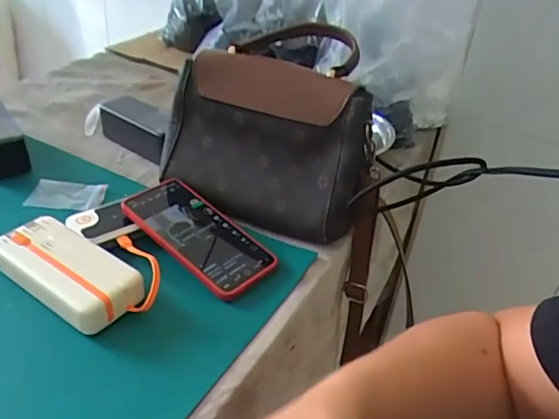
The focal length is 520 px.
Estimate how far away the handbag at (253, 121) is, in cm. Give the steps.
Edges: (310, 25), (310, 243)
Actual span across the view ≈ 23.1 cm
Apparent span = 243 - 25 = 218 px
Distance = focal length * actual span / apparent span = 520 * 23.1 / 218 = 55.1 cm
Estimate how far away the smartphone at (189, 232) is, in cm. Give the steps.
Edges: (147, 189), (255, 283)
Actual span across the view ≈ 14.4 cm
Apparent span = sqrt((255 - 147)^2 + (283 - 189)^2) = 143 px
Distance = focal length * actual span / apparent span = 520 * 14.4 / 143 = 52.4 cm
